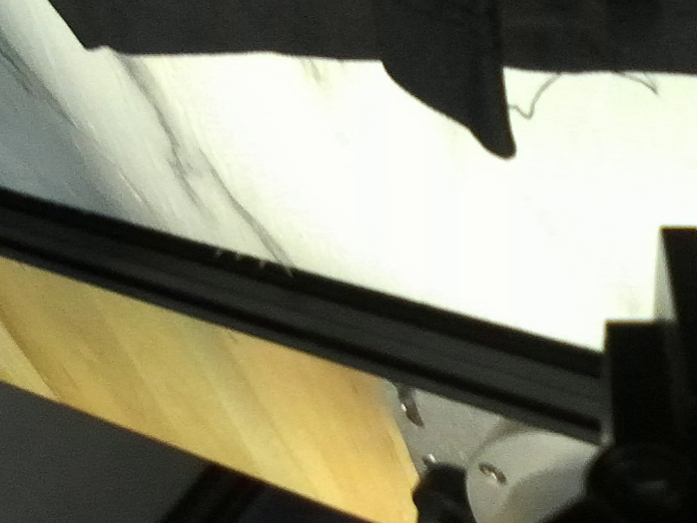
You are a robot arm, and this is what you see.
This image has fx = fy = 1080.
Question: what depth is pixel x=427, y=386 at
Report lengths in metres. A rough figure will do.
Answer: 0.31 metres.

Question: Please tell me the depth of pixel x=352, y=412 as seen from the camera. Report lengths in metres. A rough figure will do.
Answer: 0.40 metres.

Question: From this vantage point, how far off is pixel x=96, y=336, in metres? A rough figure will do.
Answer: 0.49 metres.

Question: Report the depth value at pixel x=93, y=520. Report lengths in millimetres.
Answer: 723 millimetres.

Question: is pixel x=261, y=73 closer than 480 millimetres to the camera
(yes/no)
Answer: Yes.

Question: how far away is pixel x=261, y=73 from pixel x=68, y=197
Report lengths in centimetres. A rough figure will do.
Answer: 13 centimetres.

